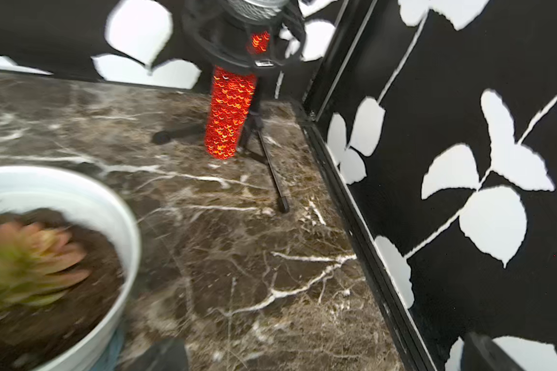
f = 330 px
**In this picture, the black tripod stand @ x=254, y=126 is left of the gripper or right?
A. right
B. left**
B.

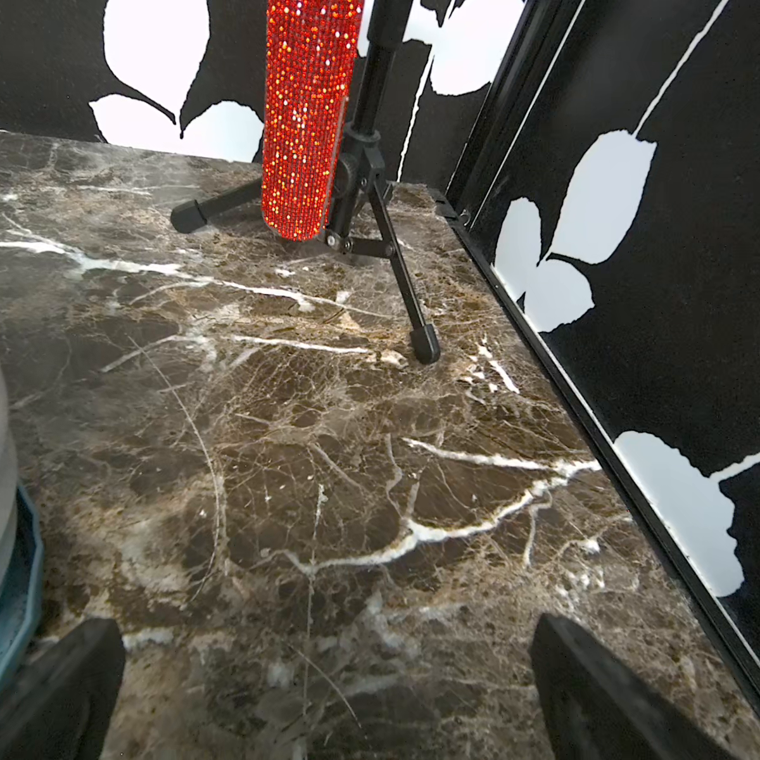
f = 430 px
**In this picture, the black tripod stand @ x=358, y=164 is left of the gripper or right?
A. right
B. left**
A.

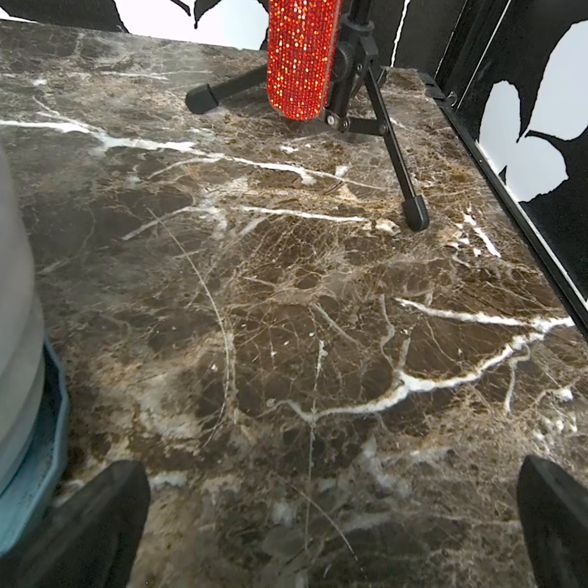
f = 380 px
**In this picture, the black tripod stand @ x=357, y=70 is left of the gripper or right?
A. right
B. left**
A.

